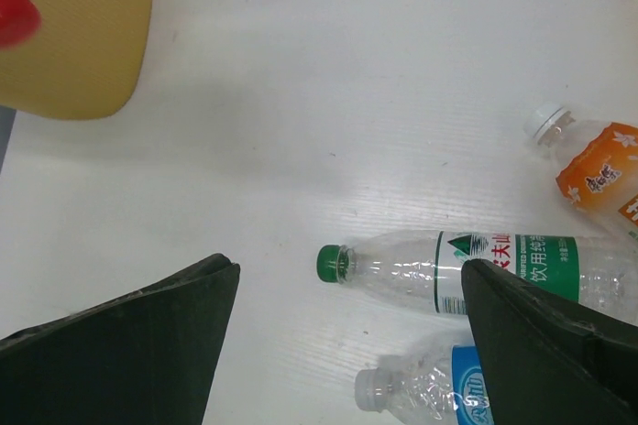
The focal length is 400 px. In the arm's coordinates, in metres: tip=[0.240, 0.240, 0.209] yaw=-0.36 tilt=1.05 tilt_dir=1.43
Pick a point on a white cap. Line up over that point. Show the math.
White cap: pixel (372, 379)
Spot straight below the gripper: (422, 269)
Offset right in the picture: about -0.044 m
Offset up in the picture: about -0.085 m
Picture right, in the arm's axes = (cos(yaw), sin(yaw)) = (cos(-0.36), sin(-0.36)) = (0.936, -0.352)
Picture up, in the arm's axes = (-sin(yaw), cos(yaw)) = (0.352, 0.936)
Move = offset right * picture right + offset up * picture up = -0.044 * (0.936, -0.352) + (-0.085) * (0.352, 0.936) = (-0.071, -0.064) m
Goal = tip + move = (0.240, 0.240) + (-0.071, -0.064) = (0.169, 0.176) m
Length of the move = sqrt((-0.071)^2 + (-0.064)^2) = 0.096 m
Lined up to begin with (within 0.02 m)? 0.096 >= 0.02, so no
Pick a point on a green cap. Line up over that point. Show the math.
Green cap: pixel (332, 265)
Spot straight below the gripper: (422, 269)
Offset right in the picture: about -0.076 m
Offset up in the picture: about 0.003 m
Picture right, in the arm's axes = (cos(yaw), sin(yaw)) = (cos(-0.36), sin(-0.36)) = (0.936, -0.352)
Picture up, in the arm's axes = (-sin(yaw), cos(yaw)) = (0.352, 0.936)
Move = offset right * picture right + offset up * picture up = -0.076 * (0.936, -0.352) + 0.003 * (0.352, 0.936) = (-0.070, 0.030) m
Goal = tip + move = (0.240, 0.240) + (-0.070, 0.030) = (0.170, 0.270) m
Length of the move = sqrt((-0.070)^2 + 0.030^2) = 0.076 m
Lined up to begin with (within 0.02 m)? 0.076 >= 0.02, so no
